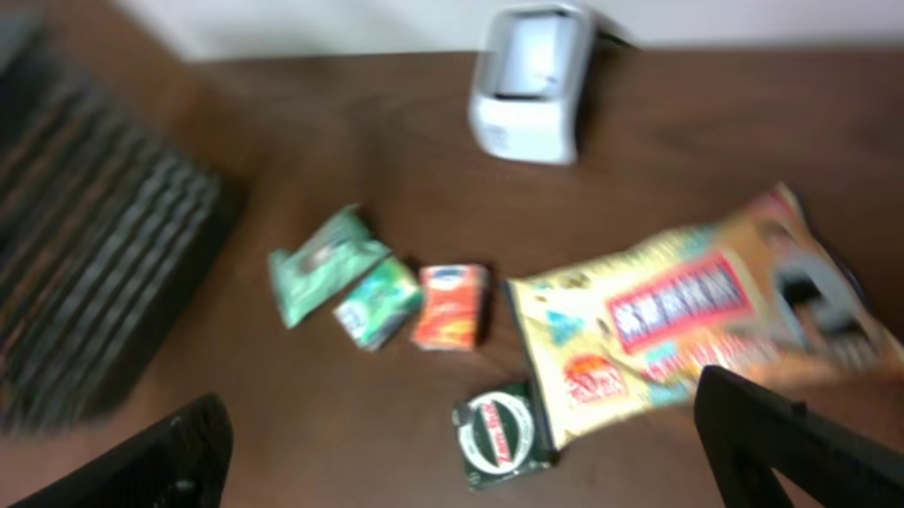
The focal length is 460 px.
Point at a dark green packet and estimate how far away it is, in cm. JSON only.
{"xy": [506, 453], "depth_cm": 31.9}
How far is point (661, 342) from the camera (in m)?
0.295
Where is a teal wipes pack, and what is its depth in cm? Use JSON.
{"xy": [312, 273], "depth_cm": 45.9}
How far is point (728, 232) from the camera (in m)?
0.301
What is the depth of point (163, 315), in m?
0.558
